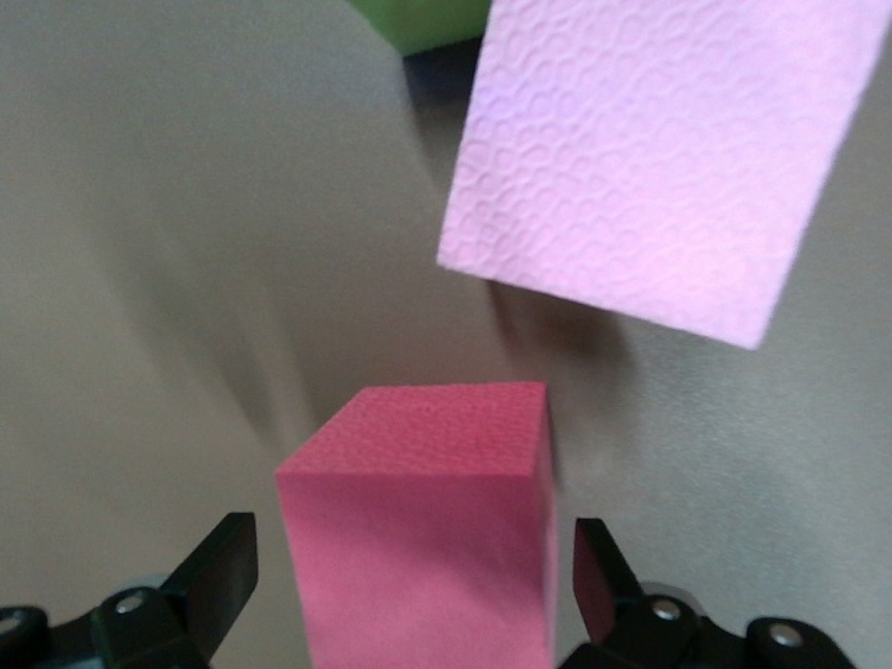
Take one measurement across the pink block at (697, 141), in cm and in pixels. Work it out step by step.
Actual size ≈ 6.0 cm
Opposite edges: (475, 83), (826, 176)
Size in pixels = √((826 − 475)² + (176 − 83)²) = 363 px
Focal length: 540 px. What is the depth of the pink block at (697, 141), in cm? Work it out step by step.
Depth = focal length × actual size / size in pixels = 540 × 6.0 / 363 = 8.9 cm
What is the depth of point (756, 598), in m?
0.170
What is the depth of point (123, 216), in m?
0.183
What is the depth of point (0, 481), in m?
0.220
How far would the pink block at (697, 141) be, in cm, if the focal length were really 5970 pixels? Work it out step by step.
Depth = focal length × actual size / size in pixels = 5970 × 6.0 / 363 = 98.7 cm
